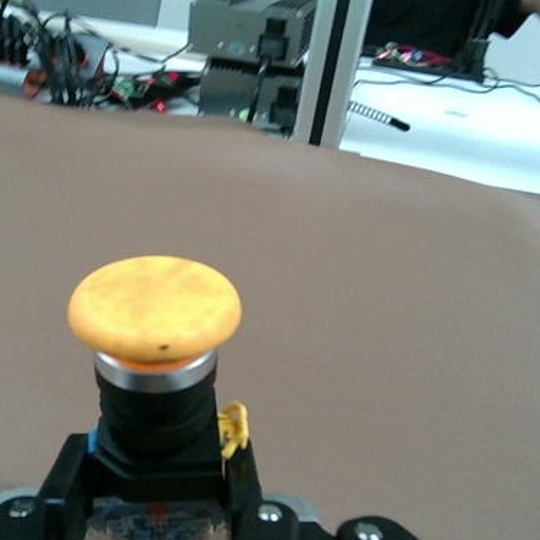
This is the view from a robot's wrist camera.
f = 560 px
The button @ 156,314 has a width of 38 mm.
